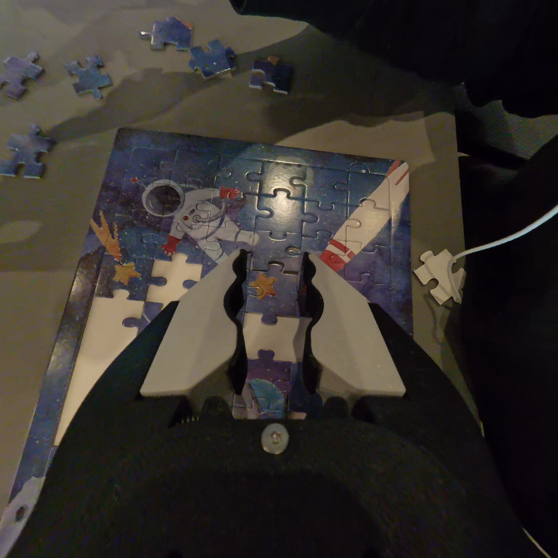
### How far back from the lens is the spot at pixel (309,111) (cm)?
18 cm

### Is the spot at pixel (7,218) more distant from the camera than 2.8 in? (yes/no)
Yes

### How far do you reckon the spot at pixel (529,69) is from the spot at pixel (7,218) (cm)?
37 cm

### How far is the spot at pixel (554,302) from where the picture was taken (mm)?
114 mm

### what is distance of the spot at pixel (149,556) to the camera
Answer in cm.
4 cm

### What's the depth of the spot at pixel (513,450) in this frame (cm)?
12 cm

